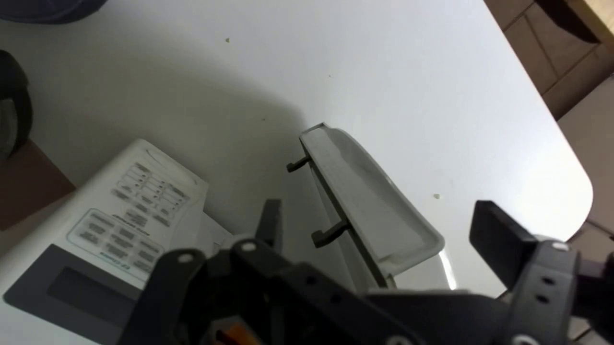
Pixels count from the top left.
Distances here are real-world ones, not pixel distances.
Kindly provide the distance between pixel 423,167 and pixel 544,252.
approx. 40.1 cm
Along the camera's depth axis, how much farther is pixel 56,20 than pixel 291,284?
approx. 24.1 cm
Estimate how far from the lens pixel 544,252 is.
approx. 11.2 cm
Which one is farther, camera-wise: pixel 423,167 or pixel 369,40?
pixel 423,167
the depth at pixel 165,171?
approx. 38.8 cm
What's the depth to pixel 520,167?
approx. 52.9 cm
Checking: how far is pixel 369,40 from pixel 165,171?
approx. 28.4 cm
